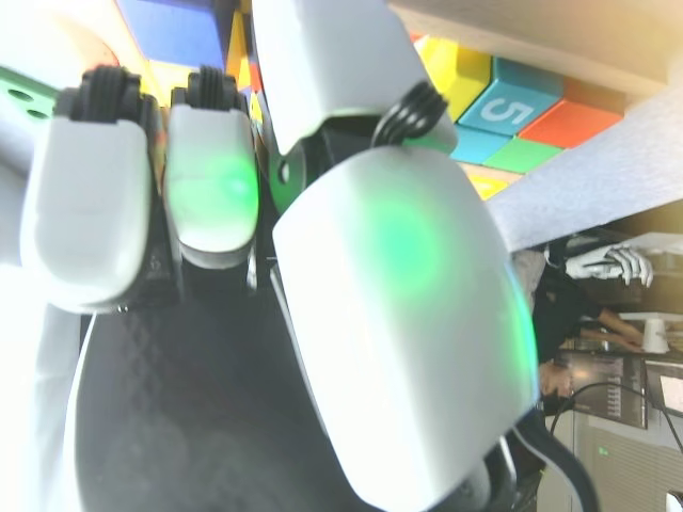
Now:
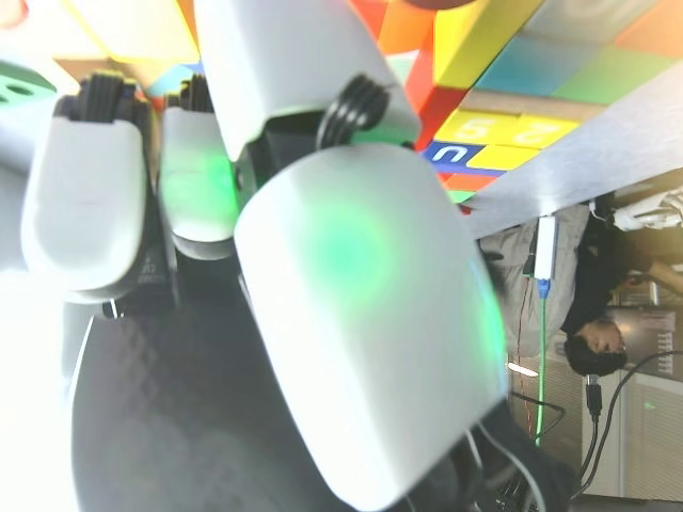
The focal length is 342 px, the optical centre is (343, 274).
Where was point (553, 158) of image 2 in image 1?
[499, 208]
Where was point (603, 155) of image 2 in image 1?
[539, 209]
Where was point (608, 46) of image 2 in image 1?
[515, 137]
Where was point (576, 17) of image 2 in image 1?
[490, 118]
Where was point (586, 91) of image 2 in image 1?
[507, 163]
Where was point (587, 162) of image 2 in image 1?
[527, 214]
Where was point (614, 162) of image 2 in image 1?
[549, 216]
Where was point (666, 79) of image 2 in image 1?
[576, 156]
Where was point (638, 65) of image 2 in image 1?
[538, 150]
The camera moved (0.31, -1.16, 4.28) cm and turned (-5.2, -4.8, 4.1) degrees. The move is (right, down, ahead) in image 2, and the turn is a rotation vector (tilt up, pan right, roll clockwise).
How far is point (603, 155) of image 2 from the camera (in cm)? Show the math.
In image 1: (539, 209)
Lens distortion: too large to triangulate
Depth by eye ~ 28.6 cm
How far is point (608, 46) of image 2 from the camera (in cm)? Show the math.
In image 1: (515, 137)
Lens distortion: too large to triangulate
Depth by eye ~ 10.8 cm
